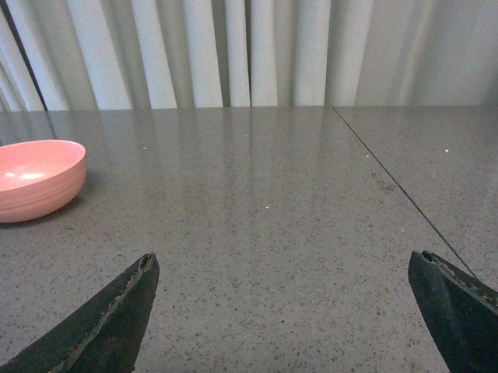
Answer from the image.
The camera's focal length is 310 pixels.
To grab the bowl located at x=54, y=186, do I steer left or right?
left
